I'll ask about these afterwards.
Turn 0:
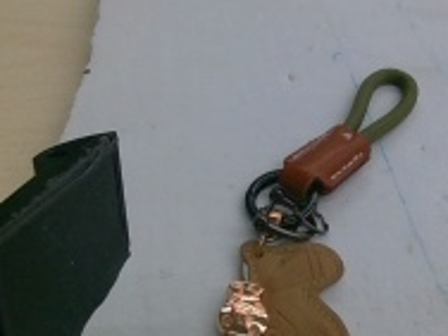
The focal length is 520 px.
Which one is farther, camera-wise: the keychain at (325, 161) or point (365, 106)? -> point (365, 106)
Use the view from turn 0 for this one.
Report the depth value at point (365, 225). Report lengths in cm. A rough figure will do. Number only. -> 20
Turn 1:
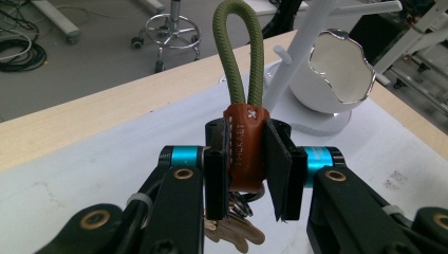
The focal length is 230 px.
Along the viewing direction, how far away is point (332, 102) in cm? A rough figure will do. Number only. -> 33
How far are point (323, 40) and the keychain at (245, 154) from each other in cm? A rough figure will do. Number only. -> 32
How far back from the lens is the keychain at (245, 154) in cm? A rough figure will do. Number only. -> 10
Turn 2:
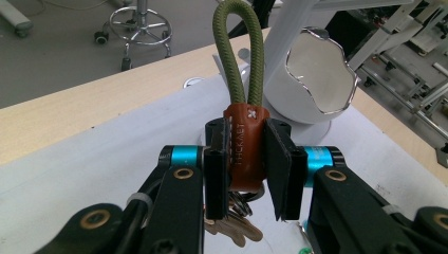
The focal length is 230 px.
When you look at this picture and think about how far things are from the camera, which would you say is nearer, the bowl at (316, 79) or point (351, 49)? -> bowl at (316, 79)
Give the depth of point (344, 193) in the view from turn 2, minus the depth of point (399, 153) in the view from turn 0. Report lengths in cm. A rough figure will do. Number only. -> -16
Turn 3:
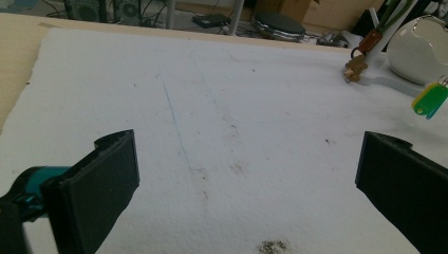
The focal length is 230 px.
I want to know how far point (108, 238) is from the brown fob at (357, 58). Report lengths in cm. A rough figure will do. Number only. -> 45
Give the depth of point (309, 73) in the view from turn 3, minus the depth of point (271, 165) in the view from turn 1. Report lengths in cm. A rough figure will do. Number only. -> 31
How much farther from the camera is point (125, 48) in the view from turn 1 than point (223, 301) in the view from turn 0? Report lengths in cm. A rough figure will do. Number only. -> 115
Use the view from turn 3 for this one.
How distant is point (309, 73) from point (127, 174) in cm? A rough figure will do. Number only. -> 39
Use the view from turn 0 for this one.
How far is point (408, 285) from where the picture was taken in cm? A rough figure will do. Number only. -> 18
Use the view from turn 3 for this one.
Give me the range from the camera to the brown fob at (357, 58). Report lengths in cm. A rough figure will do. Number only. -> 41
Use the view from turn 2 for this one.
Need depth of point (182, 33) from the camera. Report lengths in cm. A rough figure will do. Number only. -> 147
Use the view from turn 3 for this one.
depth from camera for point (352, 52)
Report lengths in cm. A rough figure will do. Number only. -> 42
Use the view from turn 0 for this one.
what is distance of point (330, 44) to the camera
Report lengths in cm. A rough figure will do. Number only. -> 28
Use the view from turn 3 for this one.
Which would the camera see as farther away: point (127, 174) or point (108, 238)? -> point (108, 238)
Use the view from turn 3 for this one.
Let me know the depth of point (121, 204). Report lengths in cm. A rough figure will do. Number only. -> 8
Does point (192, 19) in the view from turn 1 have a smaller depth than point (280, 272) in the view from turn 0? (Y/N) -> N
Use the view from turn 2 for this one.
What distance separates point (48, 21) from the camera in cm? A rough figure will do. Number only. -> 120
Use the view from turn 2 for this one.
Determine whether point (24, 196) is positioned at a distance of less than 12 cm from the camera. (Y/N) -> N
